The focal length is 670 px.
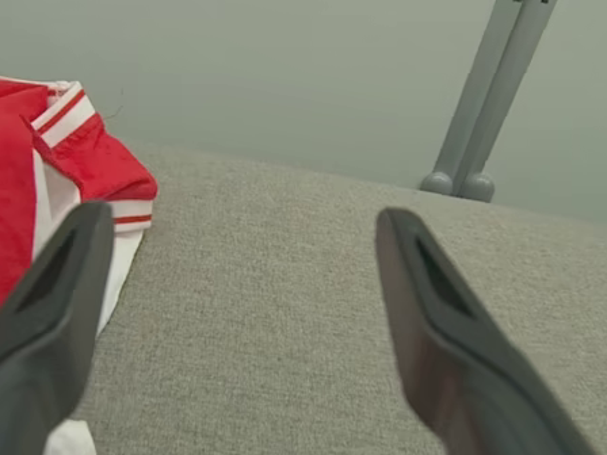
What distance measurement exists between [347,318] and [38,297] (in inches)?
10.21

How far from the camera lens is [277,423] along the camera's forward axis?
270 millimetres

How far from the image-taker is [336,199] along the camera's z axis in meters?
0.43

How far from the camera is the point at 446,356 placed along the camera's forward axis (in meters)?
0.09

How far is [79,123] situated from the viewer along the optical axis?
0.31 meters

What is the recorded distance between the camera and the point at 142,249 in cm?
32.9

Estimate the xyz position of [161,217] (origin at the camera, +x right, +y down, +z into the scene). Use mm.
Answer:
(-76, -5, 355)

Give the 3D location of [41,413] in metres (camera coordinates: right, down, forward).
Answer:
(-0.032, 0.023, 0.079)

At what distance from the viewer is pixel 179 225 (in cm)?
35.6

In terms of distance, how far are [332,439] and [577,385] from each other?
12.9 centimetres

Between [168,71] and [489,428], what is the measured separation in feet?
2.19

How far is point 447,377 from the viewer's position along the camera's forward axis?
86 millimetres

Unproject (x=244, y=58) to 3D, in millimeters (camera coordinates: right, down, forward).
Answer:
(-61, -179, 695)

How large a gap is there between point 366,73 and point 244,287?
426mm

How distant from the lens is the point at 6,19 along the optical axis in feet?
2.09

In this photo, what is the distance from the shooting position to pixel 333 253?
383 millimetres

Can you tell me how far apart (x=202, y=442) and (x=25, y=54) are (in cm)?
55.0
